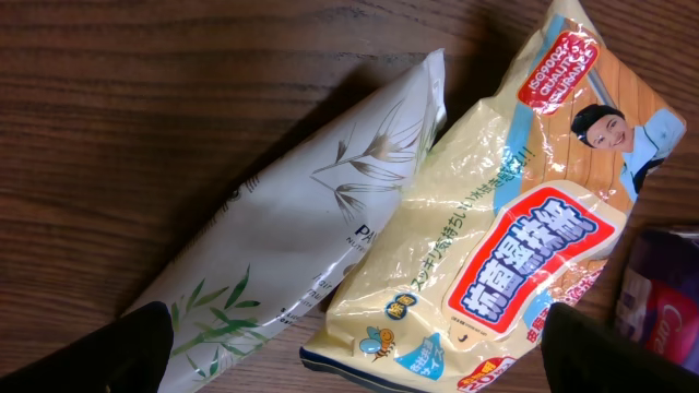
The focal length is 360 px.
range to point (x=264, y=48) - 16.4 centimeters
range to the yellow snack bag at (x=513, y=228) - 16.9 centimeters
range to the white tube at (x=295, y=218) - 14.7 centimeters
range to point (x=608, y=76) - 14.0 centimeters
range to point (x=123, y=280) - 18.4 centimeters
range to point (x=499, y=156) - 15.3 centimeters
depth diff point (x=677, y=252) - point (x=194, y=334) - 5.5 centimeters
